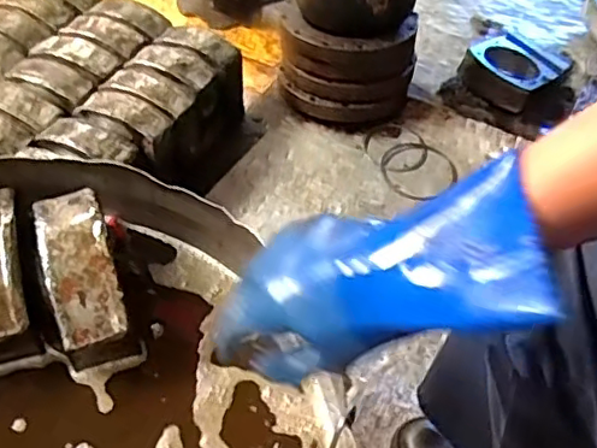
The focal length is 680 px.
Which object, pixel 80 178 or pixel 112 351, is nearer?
pixel 112 351

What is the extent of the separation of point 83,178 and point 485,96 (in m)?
0.92

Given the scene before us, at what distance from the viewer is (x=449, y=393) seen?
0.69 metres

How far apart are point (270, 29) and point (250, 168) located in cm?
51.1

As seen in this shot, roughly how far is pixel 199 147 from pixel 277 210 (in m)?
0.19

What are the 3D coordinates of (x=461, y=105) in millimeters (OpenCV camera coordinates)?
(325, -236, 1365)

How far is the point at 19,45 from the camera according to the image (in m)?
1.23

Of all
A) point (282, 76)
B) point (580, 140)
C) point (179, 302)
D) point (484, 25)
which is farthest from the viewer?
point (484, 25)

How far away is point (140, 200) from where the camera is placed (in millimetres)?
690

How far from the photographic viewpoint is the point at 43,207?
2.103 feet

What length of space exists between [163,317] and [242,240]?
0.354 ft

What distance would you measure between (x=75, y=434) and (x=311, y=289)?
28.6 cm

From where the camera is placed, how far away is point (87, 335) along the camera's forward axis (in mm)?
572

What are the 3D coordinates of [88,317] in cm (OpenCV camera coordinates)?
(-17.8, 7.9, 57.6)

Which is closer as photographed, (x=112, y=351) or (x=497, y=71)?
(x=112, y=351)

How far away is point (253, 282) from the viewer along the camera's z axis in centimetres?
44.1

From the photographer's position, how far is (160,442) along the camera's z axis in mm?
566

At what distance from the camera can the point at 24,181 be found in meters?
0.69

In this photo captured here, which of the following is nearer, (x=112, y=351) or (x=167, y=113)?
(x=112, y=351)

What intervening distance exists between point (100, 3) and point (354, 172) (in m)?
0.58

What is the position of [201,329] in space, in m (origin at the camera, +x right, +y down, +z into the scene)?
(-0.092, 0.100, 0.647)

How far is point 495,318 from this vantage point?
357mm

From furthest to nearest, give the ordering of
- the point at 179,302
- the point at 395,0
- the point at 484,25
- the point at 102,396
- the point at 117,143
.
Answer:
the point at 484,25 > the point at 395,0 > the point at 117,143 > the point at 179,302 > the point at 102,396
